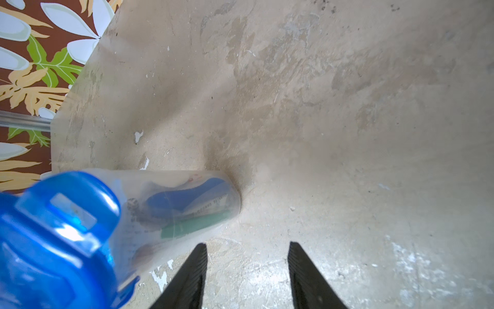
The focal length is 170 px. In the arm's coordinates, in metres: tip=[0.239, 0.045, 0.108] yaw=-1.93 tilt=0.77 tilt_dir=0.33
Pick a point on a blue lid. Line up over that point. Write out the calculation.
Blue lid: at (57, 223)
Going straight down, the gripper lands at: (297, 215)
Gap right in the picture ≈ -0.076 m
Gap up in the picture ≈ 0.016 m, after correcting for the viewing angle (in raw pixels, the point is below the landing spot)
Picture right, in the arm's axes = (cos(yaw), sin(yaw)) = (cos(-1.93), sin(-1.93)) = (-0.352, -0.936)
Picture up, in the arm's axes = (-sin(yaw), cos(yaw)) = (0.936, -0.352)
Move = gap right * picture right + gap up * picture up = -0.076 * (-0.352, -0.936) + 0.016 * (0.936, -0.352) = (0.042, 0.066) m
Target = tip + move = (0.239, 0.045) + (0.042, 0.066) = (0.281, 0.111) m
Length of the move = sqrt(0.042^2 + 0.066^2) = 0.078 m
Lined up before moving (within 0.02 m)? 0.078 >= 0.02, so no
